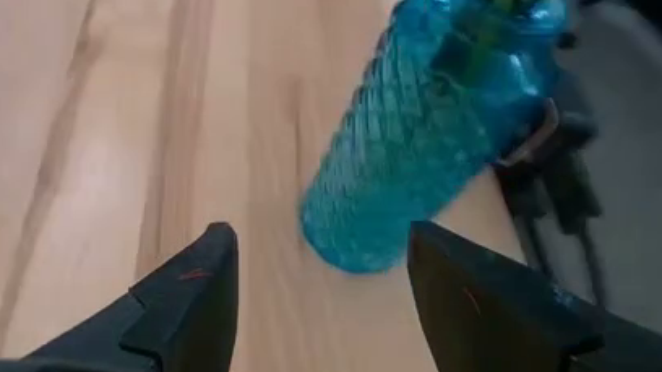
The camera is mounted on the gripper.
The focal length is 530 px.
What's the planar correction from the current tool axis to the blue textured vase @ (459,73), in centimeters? The gripper should go 4.7 centimeters right and 2.6 centimeters up.
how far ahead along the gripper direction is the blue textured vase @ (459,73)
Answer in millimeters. Estimated 62 millimeters.
